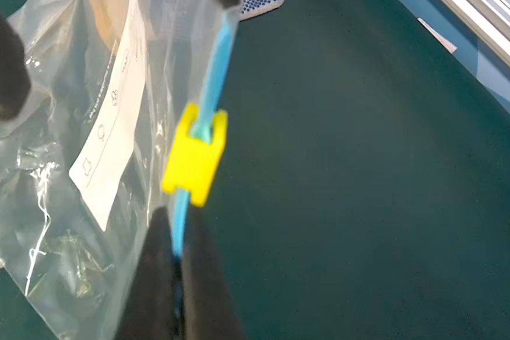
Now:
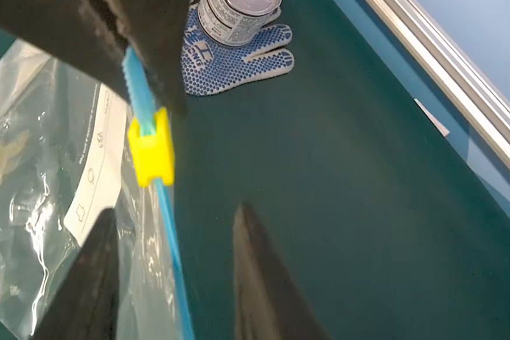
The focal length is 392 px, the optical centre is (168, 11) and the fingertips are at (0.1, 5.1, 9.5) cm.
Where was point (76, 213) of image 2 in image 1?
[82, 167]
